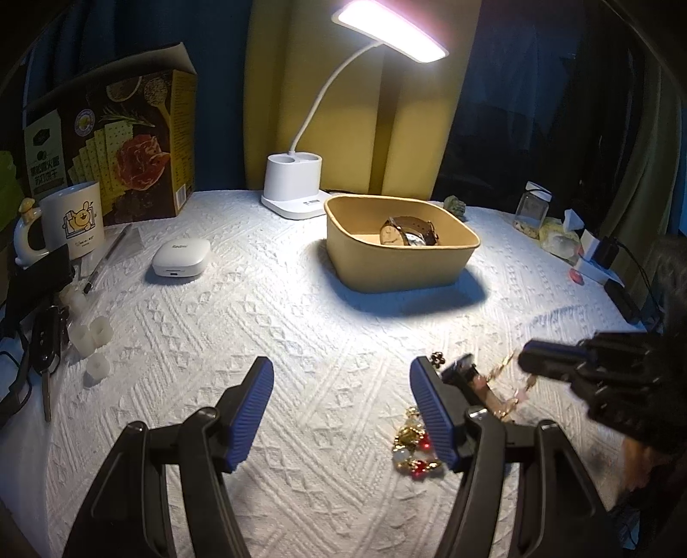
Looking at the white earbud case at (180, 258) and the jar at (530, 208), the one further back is the jar.
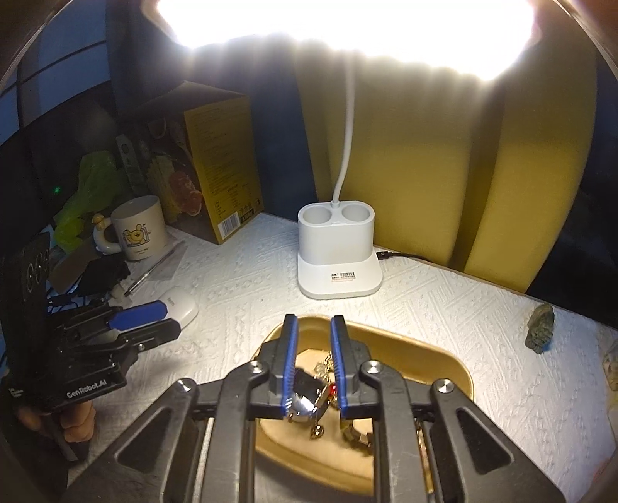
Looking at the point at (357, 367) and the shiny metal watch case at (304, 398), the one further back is the shiny metal watch case at (304, 398).
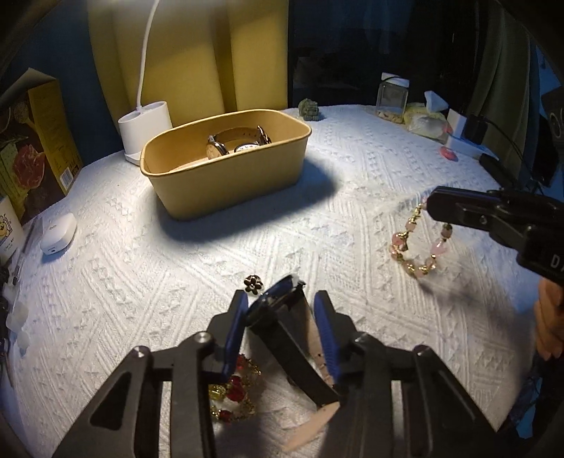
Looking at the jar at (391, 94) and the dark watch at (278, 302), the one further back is the jar.
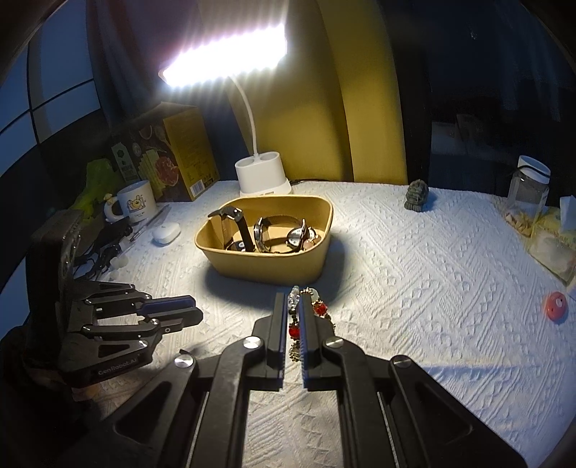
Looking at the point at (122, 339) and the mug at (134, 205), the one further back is the mug at (134, 205).
